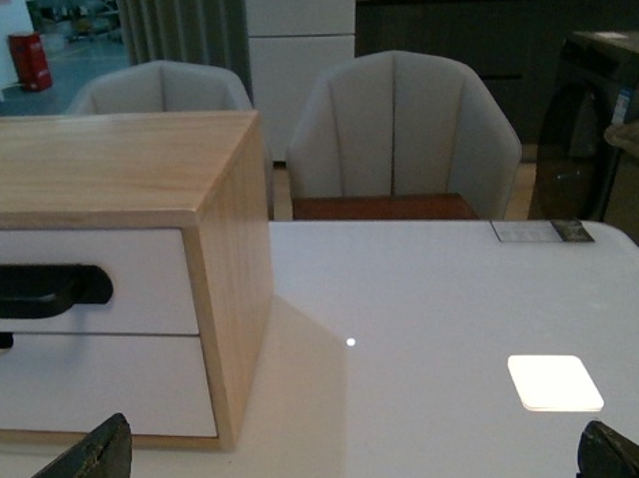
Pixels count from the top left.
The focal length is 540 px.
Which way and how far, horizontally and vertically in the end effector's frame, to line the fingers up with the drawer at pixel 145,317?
left 12.1 cm / down 11.7 cm

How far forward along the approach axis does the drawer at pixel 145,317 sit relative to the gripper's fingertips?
24.3 cm

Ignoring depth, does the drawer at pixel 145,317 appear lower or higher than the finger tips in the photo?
higher

